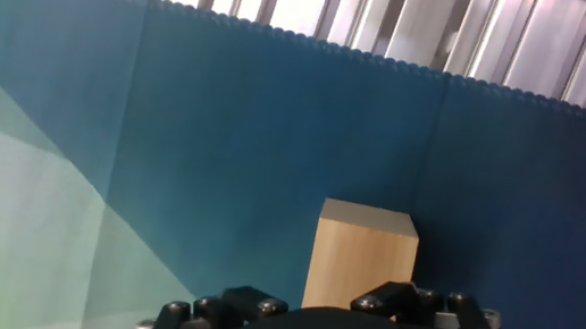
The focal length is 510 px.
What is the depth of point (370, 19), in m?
0.344
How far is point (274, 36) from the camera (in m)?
0.348
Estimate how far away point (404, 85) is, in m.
0.346
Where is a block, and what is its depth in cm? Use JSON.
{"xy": [366, 237], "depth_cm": 29.9}
